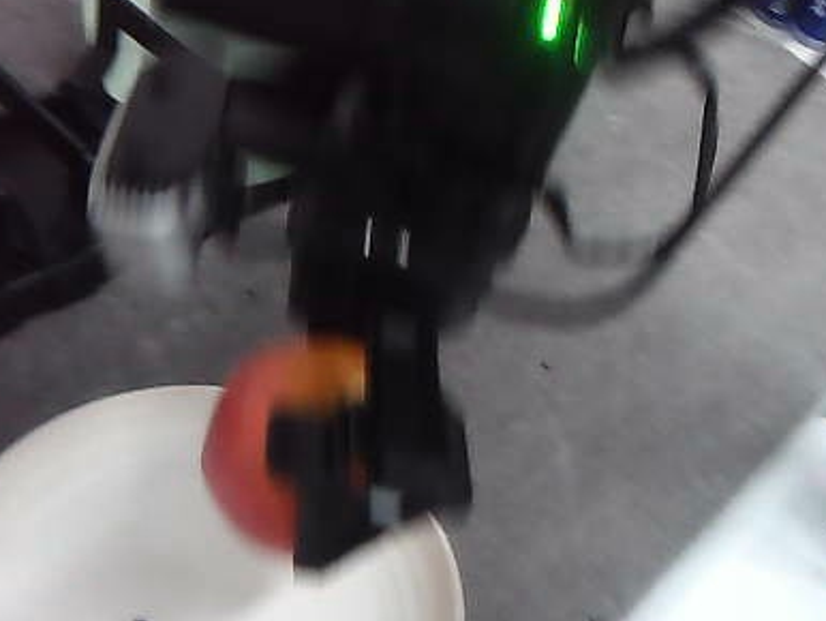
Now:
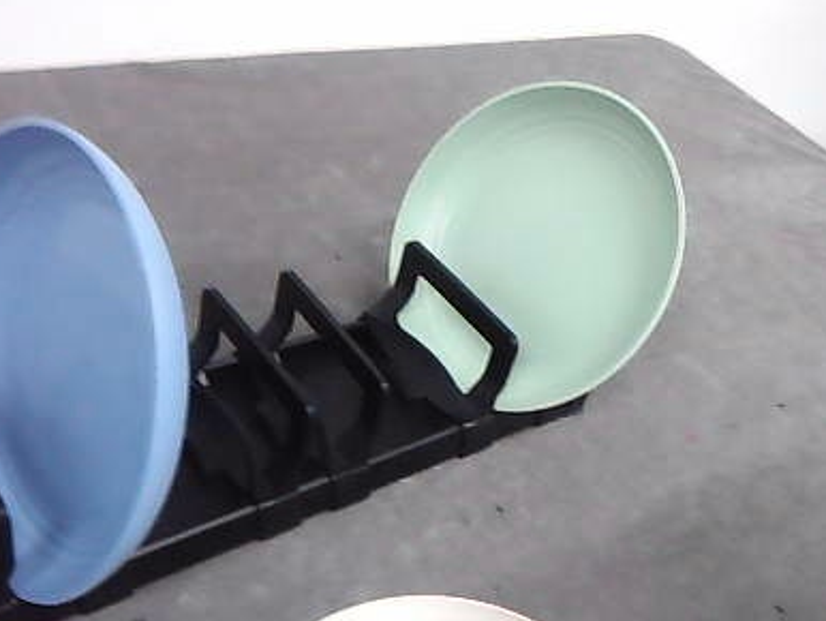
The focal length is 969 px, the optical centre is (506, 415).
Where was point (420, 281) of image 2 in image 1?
[121, 36]
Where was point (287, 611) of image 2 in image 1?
[16, 422]
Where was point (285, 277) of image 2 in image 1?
out of view
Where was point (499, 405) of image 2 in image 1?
[236, 179]
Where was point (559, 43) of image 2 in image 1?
out of view
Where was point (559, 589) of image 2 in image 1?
hidden
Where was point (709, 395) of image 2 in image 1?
hidden
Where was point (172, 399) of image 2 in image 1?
out of view
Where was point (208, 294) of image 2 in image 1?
out of view
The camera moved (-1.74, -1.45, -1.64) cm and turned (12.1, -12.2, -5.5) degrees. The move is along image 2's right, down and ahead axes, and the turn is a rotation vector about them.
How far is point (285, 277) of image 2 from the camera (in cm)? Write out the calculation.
Same point in image 1: out of view, so can't triangulate
Estimated depth ≈ 54.2 cm
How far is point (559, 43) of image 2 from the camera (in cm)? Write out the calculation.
Same point in image 1: out of view, so can't triangulate
Estimated depth ≈ 106.8 cm
